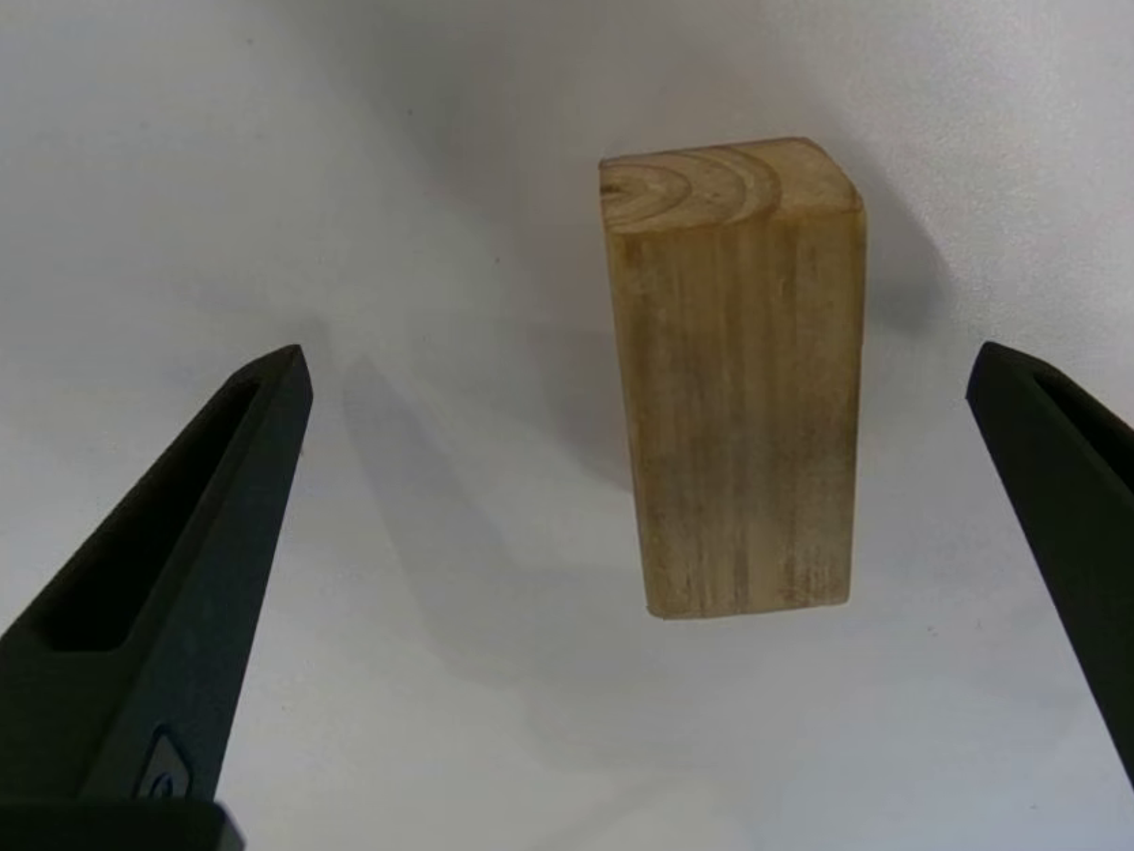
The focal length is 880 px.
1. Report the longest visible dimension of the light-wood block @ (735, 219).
roughly 6.5 cm
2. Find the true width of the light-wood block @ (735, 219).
roughly 2.9 cm
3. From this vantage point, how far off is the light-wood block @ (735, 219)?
roughly 9.8 cm
